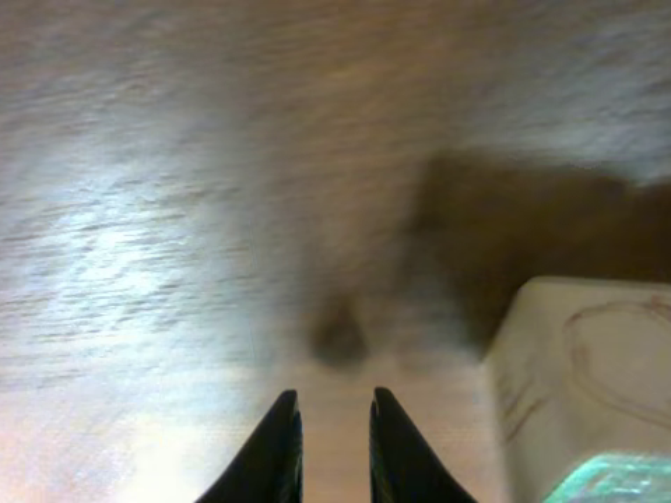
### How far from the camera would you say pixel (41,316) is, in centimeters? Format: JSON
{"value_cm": 9.3}

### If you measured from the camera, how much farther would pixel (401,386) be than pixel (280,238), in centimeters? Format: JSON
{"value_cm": 2.9}

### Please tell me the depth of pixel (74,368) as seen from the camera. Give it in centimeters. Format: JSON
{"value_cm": 10.6}

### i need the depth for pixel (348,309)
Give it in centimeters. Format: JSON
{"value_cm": 8.5}

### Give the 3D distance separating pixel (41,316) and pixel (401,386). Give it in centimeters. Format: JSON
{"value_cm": 7.8}

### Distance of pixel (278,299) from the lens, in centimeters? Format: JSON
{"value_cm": 8.4}

